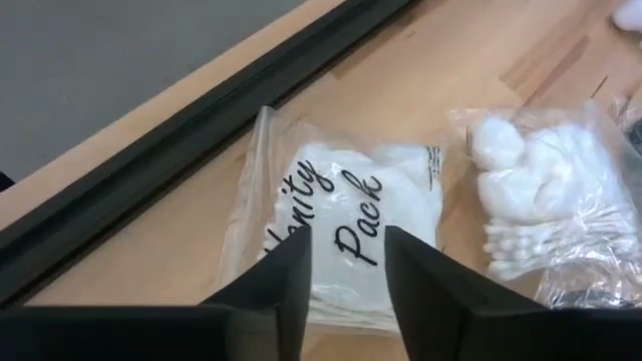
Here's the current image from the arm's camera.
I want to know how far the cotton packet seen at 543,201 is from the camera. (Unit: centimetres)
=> 15.1 centimetres
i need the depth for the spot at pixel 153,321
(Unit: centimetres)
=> 3.4 centimetres
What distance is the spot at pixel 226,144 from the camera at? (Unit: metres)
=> 0.158 metres
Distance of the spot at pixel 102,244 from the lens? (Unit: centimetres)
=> 13.6 centimetres
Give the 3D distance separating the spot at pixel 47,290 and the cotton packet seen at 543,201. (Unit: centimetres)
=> 21.7 centimetres
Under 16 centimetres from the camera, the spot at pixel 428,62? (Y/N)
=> N
